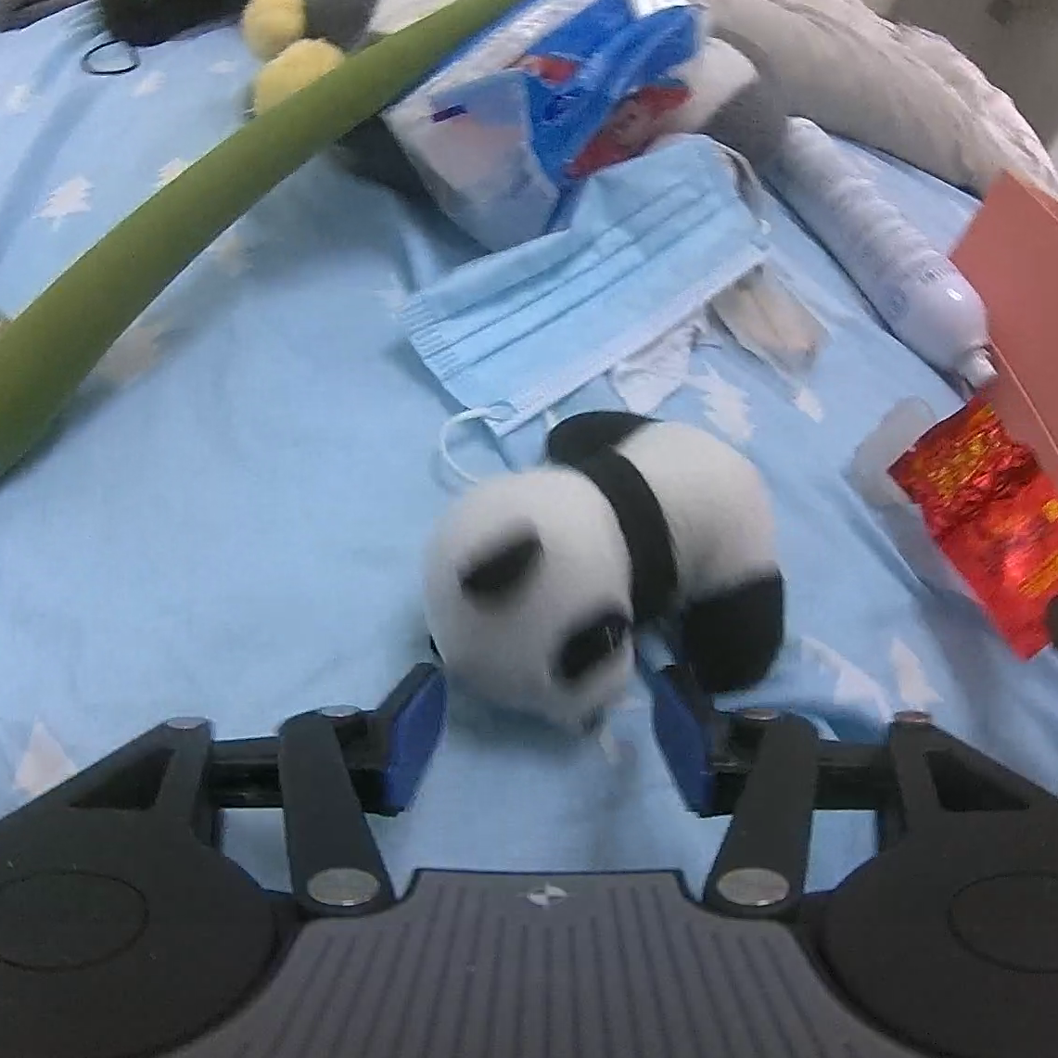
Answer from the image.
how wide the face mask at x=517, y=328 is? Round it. 6 cm
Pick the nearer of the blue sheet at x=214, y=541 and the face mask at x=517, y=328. the blue sheet
